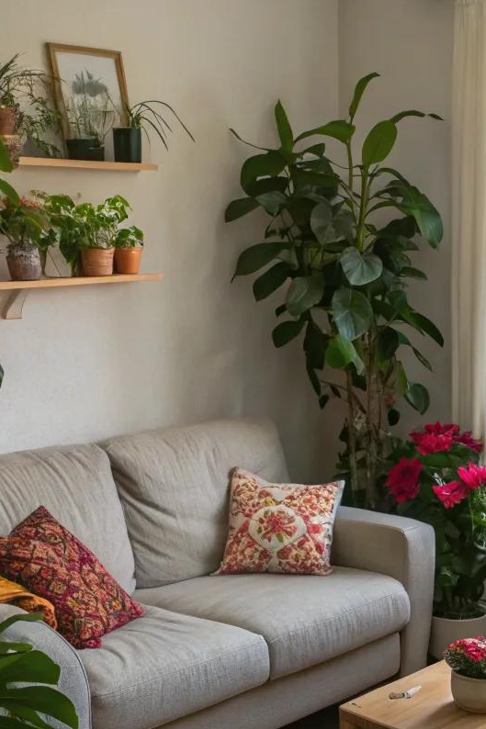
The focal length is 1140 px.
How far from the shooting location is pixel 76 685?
8.75 ft

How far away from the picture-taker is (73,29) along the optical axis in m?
3.75

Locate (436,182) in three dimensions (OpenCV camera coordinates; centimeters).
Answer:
(72, -67, 431)

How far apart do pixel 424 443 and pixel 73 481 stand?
1.22 m

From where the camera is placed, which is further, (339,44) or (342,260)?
(339,44)

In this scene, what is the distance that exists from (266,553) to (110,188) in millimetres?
1304

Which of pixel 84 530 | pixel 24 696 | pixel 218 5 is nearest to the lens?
pixel 24 696

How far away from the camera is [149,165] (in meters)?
3.77

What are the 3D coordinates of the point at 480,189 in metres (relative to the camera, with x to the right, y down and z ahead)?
(0.82, -0.60, 4.00)

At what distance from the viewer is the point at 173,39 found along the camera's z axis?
4051 millimetres

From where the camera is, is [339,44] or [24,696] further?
[339,44]

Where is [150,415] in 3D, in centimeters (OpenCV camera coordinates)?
(-33, 18, 405)

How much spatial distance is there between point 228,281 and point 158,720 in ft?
6.16

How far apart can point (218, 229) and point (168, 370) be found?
555mm

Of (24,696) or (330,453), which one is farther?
(330,453)

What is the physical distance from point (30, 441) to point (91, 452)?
0.20 m

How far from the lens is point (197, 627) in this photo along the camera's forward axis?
315cm

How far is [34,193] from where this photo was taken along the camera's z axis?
11.7 feet

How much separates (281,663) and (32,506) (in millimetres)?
857

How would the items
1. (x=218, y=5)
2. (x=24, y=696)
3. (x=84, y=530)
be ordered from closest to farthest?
(x=24, y=696) < (x=84, y=530) < (x=218, y=5)

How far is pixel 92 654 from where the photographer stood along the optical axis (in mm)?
2937

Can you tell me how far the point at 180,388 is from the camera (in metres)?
4.15

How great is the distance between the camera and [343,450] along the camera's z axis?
4.67 meters
